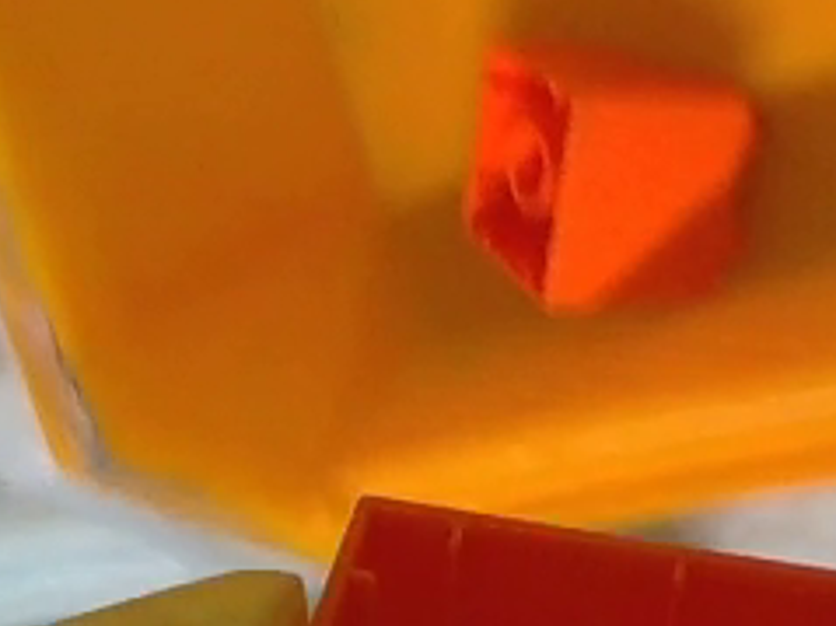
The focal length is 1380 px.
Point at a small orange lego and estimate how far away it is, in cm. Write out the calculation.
Location: (610, 162)
Edges: (474, 165), (736, 208)
Apparent size = √((736 − 474)² + (208 − 165)²) = 266 px
Physical size ≈ 4.0 cm
Depth = focal length × physical size ÷ apparent size = 1380 × 4.0 ÷ 266 = 20.8 cm
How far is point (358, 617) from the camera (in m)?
0.084
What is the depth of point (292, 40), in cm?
21.7
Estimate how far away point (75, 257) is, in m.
0.167
